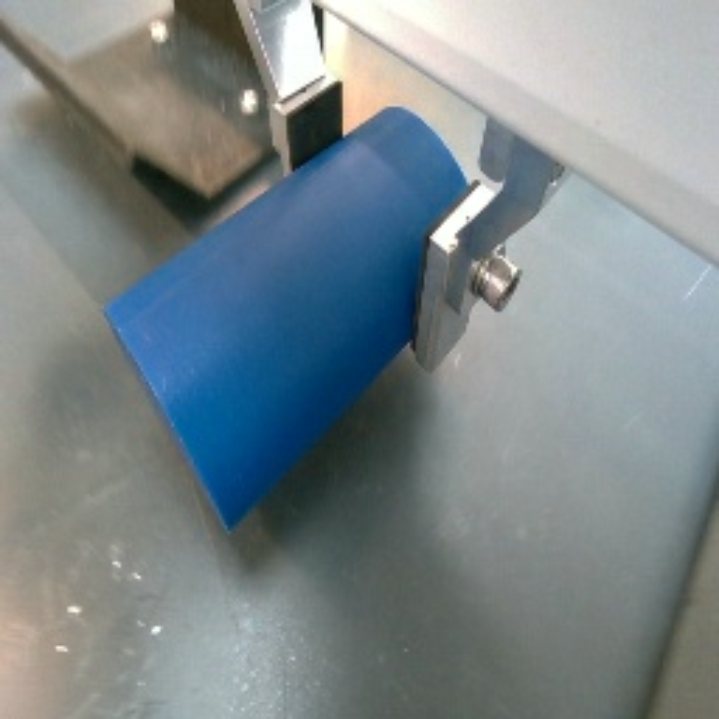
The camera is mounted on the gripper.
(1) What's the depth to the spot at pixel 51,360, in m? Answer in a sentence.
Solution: It's about 0.160 metres away.
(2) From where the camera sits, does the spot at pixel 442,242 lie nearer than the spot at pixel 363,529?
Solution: Yes.
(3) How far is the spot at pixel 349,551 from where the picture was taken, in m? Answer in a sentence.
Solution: The spot at pixel 349,551 sits about 0.135 metres away.
